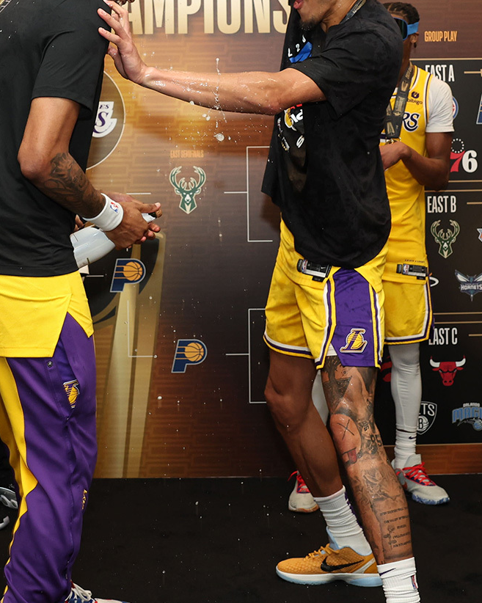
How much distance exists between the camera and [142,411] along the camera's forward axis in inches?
136

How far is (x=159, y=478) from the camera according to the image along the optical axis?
138 inches

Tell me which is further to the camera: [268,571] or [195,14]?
[195,14]

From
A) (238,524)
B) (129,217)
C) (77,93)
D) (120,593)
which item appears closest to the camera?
(77,93)

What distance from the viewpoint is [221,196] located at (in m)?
3.37

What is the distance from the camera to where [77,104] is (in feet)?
5.51

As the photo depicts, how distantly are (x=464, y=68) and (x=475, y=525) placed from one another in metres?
1.89

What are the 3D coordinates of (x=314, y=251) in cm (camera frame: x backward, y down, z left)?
(-228, -15, -21)

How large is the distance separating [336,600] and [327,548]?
7.0 inches

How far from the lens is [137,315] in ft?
11.2

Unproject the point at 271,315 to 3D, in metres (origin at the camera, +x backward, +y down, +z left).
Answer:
(-2.53, 0.04, -0.10)

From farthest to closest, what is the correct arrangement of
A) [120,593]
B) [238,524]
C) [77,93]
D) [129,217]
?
[238,524], [120,593], [129,217], [77,93]

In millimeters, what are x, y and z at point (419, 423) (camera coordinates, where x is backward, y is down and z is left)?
(-3567, 541, -794)

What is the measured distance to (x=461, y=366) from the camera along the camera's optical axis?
11.6ft

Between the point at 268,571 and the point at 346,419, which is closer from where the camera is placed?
the point at 346,419

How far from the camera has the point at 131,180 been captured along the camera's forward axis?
11.0 ft

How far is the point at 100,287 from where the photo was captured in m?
3.38

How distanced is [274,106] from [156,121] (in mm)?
1470

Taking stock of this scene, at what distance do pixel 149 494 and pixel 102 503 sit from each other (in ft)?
0.70

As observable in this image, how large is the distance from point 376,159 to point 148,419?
5.59 ft

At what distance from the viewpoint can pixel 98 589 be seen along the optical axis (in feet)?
8.27

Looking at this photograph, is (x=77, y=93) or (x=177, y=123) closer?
(x=77, y=93)

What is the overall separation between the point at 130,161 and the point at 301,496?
157cm
